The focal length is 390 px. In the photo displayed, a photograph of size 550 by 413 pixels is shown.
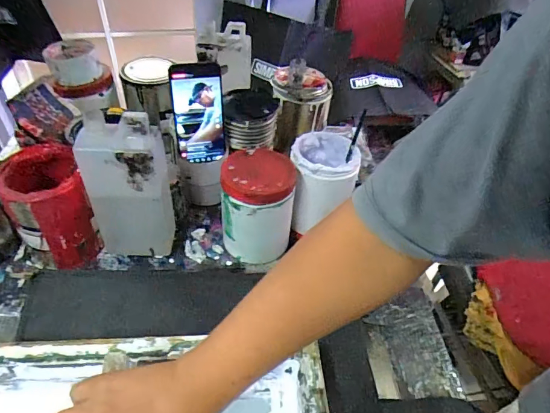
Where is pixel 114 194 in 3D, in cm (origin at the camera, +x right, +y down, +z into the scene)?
(-20.7, -1.6, 50.4)

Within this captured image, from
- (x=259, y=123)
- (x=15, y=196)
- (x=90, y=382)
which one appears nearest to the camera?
(x=90, y=382)

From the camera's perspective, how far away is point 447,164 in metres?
0.272

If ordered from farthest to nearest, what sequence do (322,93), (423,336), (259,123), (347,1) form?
(347,1), (322,93), (259,123), (423,336)

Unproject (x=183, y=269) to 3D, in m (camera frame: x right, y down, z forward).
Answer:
(-0.136, 0.093, 0.583)

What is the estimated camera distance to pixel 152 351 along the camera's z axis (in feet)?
1.510

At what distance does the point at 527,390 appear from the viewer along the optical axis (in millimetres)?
538

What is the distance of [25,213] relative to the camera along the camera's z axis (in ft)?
1.585

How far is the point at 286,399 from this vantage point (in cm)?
46.9

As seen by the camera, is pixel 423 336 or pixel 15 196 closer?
pixel 15 196

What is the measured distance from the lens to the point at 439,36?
1888mm

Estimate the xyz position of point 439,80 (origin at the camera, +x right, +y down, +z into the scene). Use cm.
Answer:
(85.9, -65.8, 208.2)

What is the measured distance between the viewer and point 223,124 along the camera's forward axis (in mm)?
626

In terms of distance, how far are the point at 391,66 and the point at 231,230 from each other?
179.8 centimetres

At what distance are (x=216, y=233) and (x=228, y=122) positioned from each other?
17.7cm

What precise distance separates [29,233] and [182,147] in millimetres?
246

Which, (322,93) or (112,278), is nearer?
(112,278)

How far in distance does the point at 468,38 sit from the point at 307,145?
1707 mm

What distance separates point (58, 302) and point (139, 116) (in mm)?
279

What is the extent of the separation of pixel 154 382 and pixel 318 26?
2.017 metres

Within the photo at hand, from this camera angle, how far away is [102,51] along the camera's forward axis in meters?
1.888

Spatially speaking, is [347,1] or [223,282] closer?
[223,282]

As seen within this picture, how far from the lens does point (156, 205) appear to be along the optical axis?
1.708ft
